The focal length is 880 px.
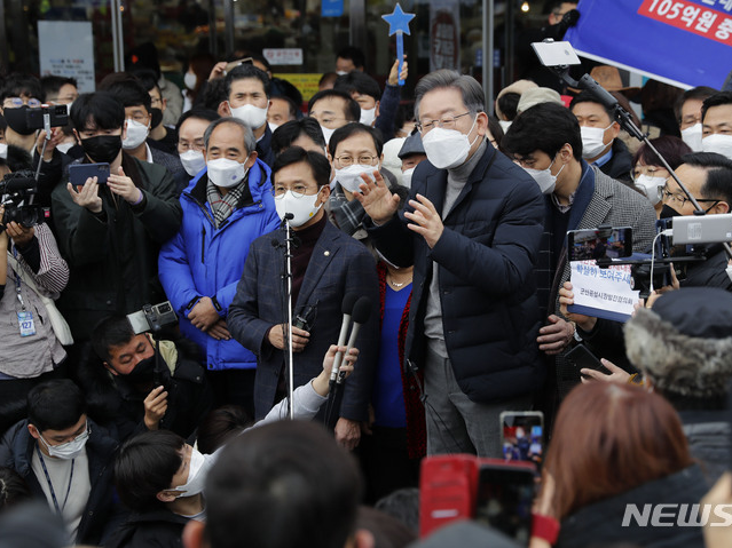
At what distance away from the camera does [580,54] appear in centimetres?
618

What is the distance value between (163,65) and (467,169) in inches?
292

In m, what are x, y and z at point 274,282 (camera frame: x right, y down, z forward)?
(-0.42, 0.04, 4.00)

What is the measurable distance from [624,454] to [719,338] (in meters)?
0.42

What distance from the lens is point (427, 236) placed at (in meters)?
3.11

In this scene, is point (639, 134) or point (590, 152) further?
point (590, 152)

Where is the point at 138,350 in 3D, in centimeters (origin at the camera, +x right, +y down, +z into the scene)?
(-114, 38, 443)

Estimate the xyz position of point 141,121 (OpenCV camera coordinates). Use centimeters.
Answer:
(-142, -97, 562)

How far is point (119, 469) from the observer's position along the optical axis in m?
3.30

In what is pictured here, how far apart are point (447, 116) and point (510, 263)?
657 millimetres

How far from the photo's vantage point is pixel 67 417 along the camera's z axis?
12.9 ft

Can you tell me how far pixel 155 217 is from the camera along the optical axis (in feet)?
15.0

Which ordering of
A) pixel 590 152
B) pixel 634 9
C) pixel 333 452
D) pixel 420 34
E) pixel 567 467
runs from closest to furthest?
1. pixel 333 452
2. pixel 567 467
3. pixel 590 152
4. pixel 634 9
5. pixel 420 34

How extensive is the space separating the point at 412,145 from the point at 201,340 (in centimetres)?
151

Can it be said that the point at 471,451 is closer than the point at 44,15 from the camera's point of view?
Yes

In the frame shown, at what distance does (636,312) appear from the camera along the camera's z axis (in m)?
2.15

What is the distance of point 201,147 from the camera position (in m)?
5.40

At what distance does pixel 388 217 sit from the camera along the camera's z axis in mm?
3595

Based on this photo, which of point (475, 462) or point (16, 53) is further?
point (16, 53)

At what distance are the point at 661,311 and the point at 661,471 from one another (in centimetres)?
45

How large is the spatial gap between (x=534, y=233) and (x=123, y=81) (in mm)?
3456

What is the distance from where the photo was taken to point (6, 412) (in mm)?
4124

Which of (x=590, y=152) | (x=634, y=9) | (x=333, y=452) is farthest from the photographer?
(x=634, y=9)
